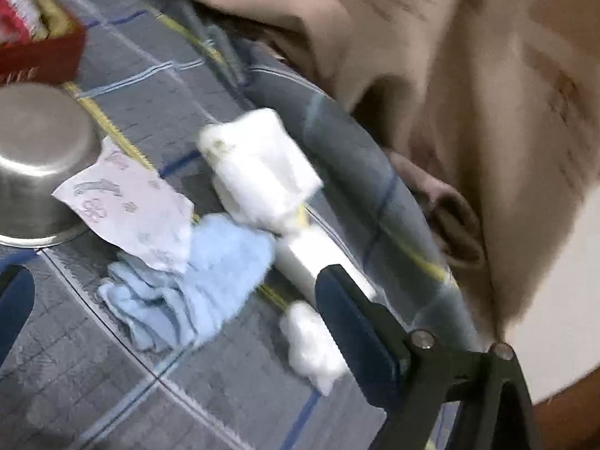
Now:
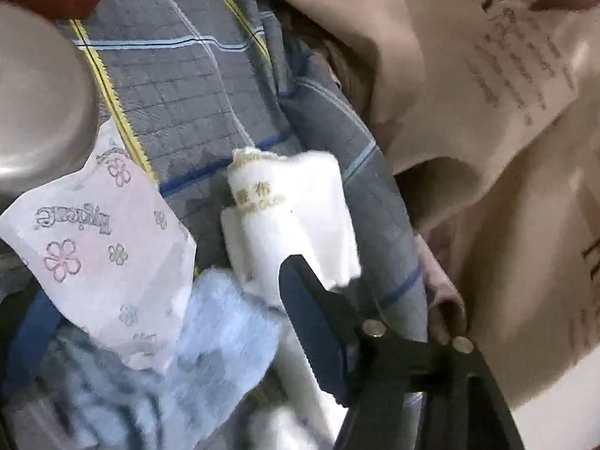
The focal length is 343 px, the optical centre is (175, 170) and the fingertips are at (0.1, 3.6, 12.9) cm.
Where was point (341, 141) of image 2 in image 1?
[295, 101]
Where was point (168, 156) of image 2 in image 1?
[159, 151]
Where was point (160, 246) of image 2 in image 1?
[158, 200]
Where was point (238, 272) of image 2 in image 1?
[231, 212]
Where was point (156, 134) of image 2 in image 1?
[147, 139]
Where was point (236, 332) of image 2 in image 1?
[235, 245]
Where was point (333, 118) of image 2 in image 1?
[283, 86]
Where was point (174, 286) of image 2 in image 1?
[177, 223]
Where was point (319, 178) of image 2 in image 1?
[262, 125]
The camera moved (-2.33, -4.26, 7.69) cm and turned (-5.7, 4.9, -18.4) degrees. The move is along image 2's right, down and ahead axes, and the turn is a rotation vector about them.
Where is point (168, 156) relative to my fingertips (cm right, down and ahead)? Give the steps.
Same point in image 1: (159, 151)
Lens distortion: small
Without the rotation = (159, 151) rotated by (5.7, -4.9, 18.4) degrees = (142, 108)
Shift in y = 108 − 156 = -48 px
Pixels from centre = 108 − 170 = -62 px
Depth = (focal length × move down − pixels from centre × move ahead) / shift = (343 × (-4.26) − (-62) × 7.69) / (-48) = (-1461.18 − (-476.78)) / (-48) = -984.4 / (-48) = 20.5 cm
Right of the camera = (x − centre x) × depth / focal length = (168 − 175) × 20.5 / 343 = -0.4 cm
Down from the camera = (y − centre y) × depth / focal length = (156 − 170) × 20.5 / 343 = -0.8 cm
Offset = (right, down, depth) − fingertips = (-0.4, -0.8, 20.5) − (0.1, 3.6, 12.9) = (-0.5, -4.4, 7.6) cm
Would the fingertips close on that exact spot? no
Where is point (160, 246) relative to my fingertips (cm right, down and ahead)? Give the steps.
Same point in image 1: (158, 200)
Lens distortion: small
Without the rotation = (158, 200) rotated by (5.7, -4.9, 18.4) degrees = (126, 155)
Shift in y = 155 − 246 = -91 px
Pixels from centre = 155 − 170 = -15 px
Depth = (focal length × move down − pixels from centre × move ahead) / shift = (343 × (-4.26) − (-15) × 7.69) / (-91) = (-1461.18 − (-115.35)) / (-91) = -1345.83 / (-91) = 14.8 cm
Right of the camera = (x − centre x) × depth / focal length = (160 − 175) × 14.8 / 343 = -0.6 cm
Down from the camera = (y − centre y) × depth / focal length = (246 − 170) × 14.8 / 343 = 3.3 cm
Offset = (right, down, depth) − fingertips = (-0.6, 3.3, 14.8) − (0.1, 3.6, 12.9) = (-0.7, -0.3, 1.9) cm
Would the fingertips close on that exact spot? no
